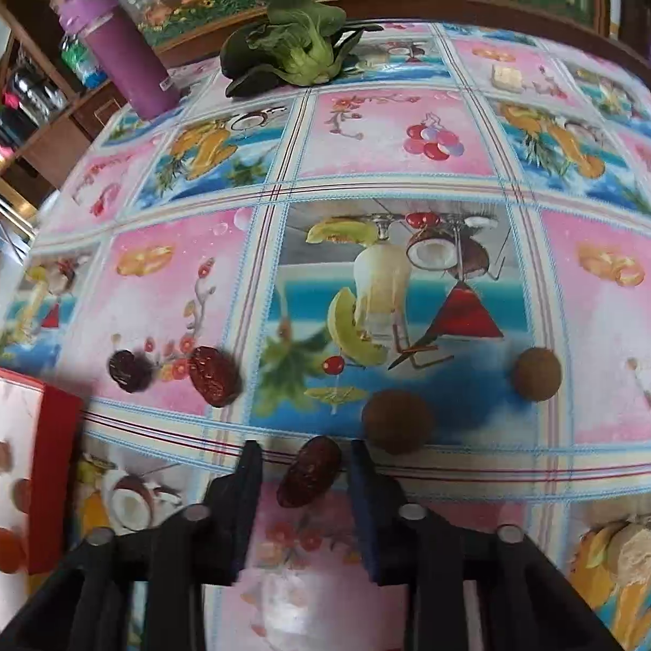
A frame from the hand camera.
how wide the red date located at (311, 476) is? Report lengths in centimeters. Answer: 1.7 cm
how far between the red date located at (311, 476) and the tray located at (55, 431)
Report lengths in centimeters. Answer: 14.3 cm
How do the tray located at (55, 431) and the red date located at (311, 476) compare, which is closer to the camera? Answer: The red date
